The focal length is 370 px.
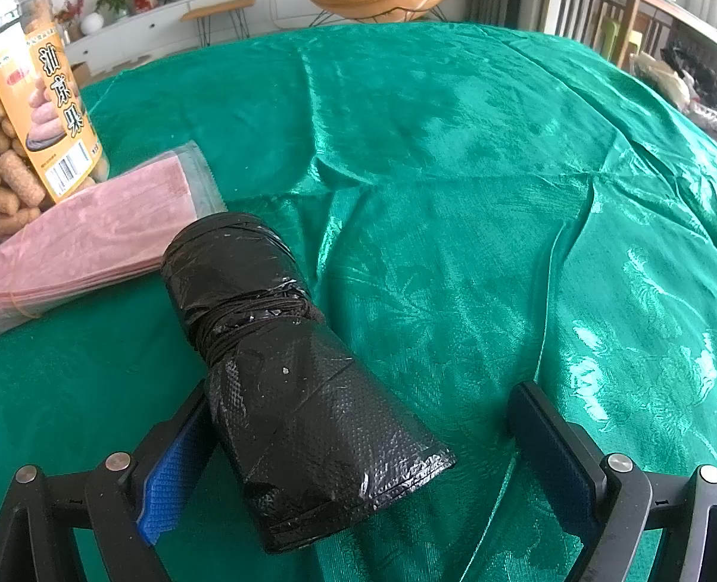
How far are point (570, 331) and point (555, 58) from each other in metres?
0.38

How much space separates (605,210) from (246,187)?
0.635 ft

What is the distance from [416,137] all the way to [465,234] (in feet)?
0.27

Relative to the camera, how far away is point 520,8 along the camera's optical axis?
1.61 meters

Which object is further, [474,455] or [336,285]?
[336,285]

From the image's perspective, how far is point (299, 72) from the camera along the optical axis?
0.27 m

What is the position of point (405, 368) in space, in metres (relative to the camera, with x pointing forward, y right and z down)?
(0.119, 0.016, 0.026)

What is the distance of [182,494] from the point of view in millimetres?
73

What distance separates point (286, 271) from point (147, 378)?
0.227 feet

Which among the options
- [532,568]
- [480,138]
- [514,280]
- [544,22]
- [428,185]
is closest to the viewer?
[532,568]

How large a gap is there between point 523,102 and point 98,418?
0.33 m

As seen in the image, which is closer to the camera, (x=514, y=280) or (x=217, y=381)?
(x=217, y=381)

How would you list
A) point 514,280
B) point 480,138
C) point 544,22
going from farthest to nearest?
point 544,22 → point 480,138 → point 514,280

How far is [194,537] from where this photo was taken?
8.6 centimetres

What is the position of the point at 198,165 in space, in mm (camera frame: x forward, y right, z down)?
(169, -83, -64)

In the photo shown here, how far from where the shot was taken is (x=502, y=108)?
0.23 metres

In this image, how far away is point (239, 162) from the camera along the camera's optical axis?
0.19 meters

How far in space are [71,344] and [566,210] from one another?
9.65 inches

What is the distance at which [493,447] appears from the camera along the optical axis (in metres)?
0.10

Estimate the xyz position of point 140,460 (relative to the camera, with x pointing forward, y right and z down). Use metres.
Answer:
(0.067, -0.050, 0.039)

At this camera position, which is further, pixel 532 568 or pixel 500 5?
pixel 500 5

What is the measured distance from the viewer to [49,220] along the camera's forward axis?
143 mm

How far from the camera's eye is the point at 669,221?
0.16 meters
